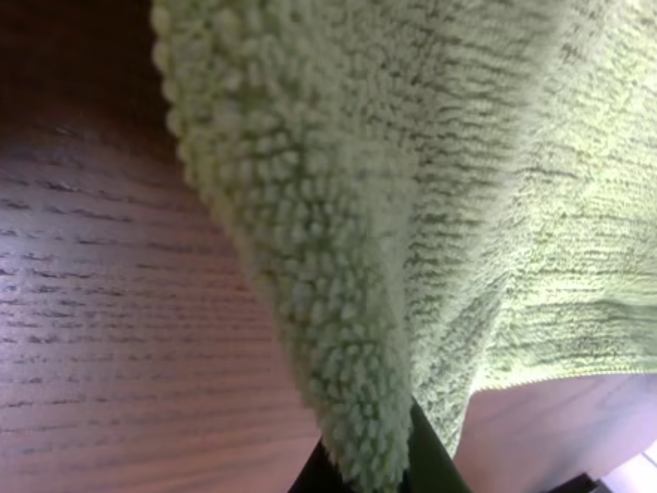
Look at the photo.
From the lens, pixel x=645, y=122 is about 15.0 cm away.
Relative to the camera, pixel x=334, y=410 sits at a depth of 8.1 cm.
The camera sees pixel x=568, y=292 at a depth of 17.9 cm.
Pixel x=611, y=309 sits 19.8 cm from the camera.
